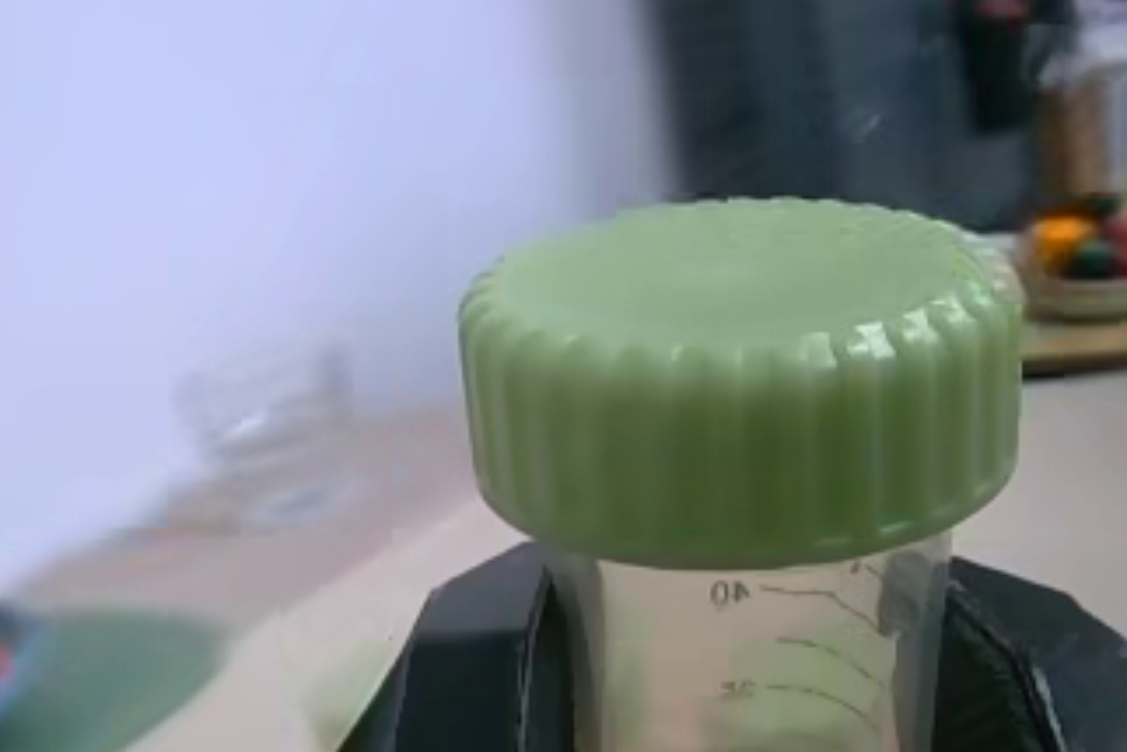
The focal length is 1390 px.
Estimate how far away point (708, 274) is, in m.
0.081
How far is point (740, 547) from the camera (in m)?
0.072
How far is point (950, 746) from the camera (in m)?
0.087
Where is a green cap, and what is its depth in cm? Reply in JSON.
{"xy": [750, 382], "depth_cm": 6.9}
